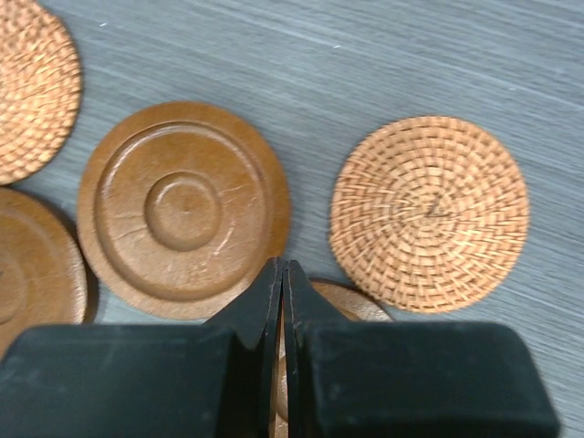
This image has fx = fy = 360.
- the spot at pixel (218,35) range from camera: 186 millimetres
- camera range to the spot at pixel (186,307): 179 millimetres
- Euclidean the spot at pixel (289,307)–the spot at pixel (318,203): 99 millimetres
